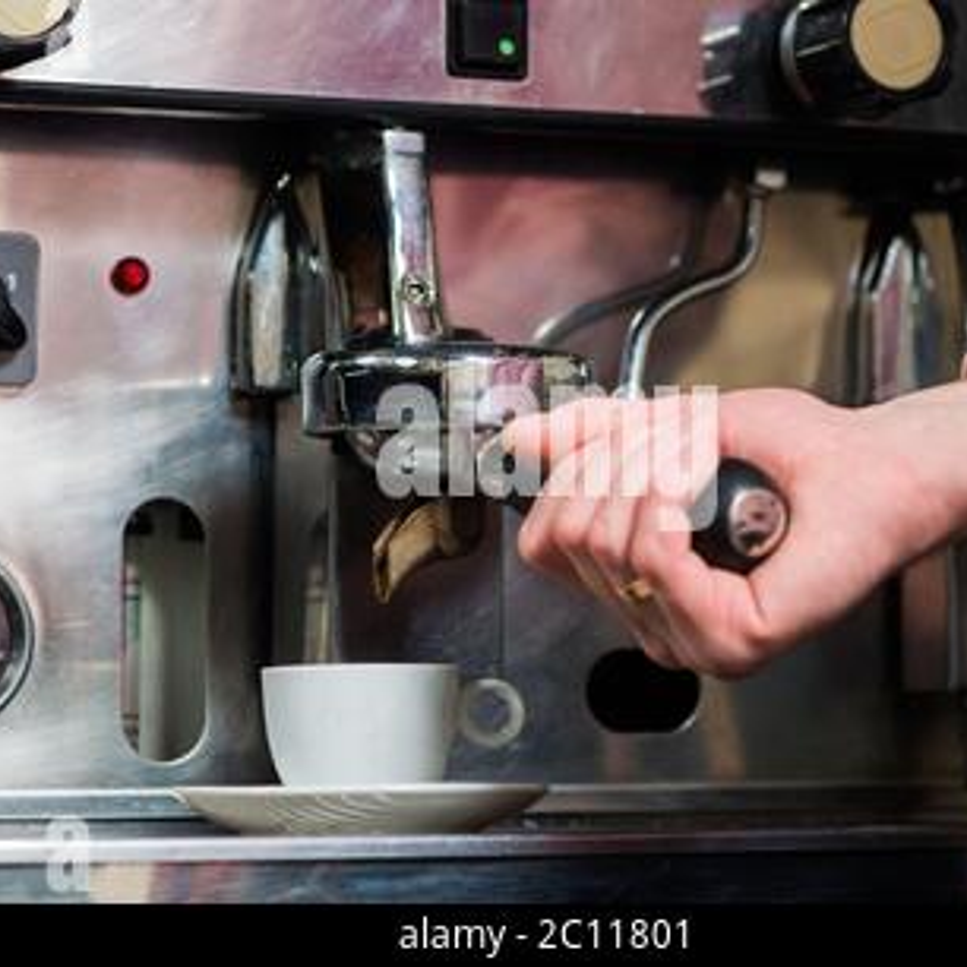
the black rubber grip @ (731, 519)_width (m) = 0.03
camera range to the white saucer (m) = 1.30
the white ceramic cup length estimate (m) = 0.08
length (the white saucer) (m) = 0.11
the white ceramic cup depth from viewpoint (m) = 1.38
